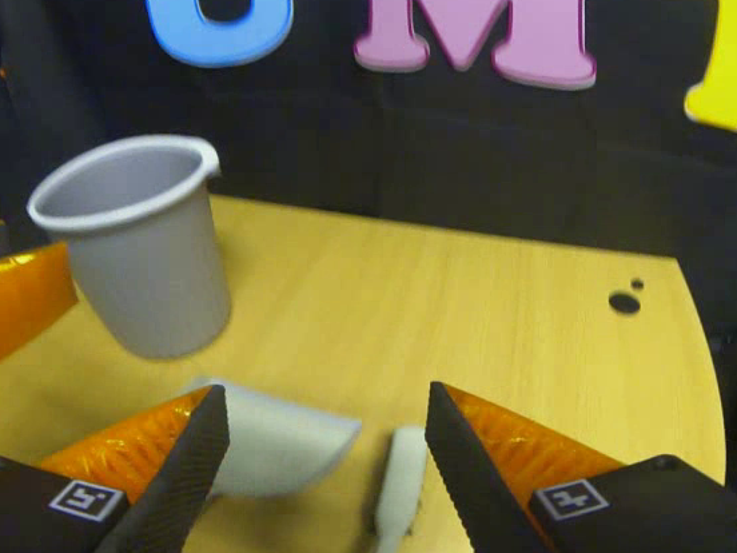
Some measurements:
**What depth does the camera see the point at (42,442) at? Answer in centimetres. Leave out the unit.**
23.3

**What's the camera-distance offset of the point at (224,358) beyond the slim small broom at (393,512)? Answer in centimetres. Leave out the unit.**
11.2

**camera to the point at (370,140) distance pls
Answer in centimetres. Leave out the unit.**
45.5

